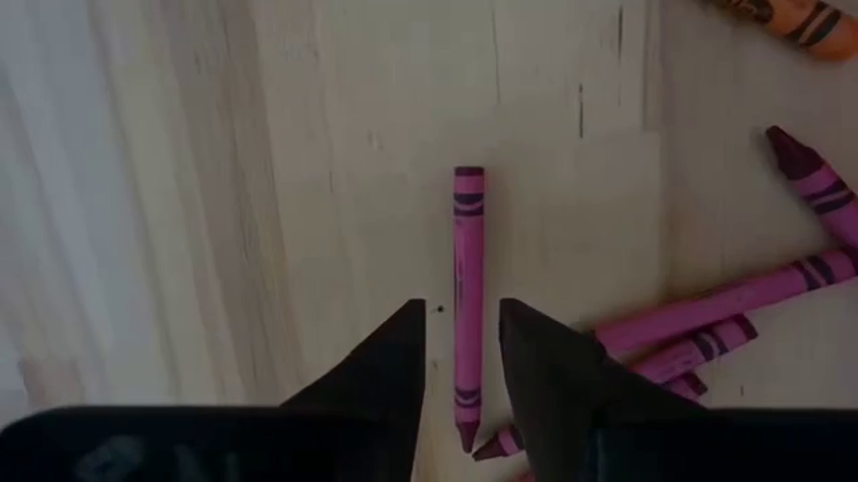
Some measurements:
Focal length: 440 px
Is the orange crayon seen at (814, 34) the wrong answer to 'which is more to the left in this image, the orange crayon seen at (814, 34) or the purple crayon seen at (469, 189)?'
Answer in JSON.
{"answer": "yes"}
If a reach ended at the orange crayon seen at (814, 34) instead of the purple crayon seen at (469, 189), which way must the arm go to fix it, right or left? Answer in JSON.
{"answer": "left"}
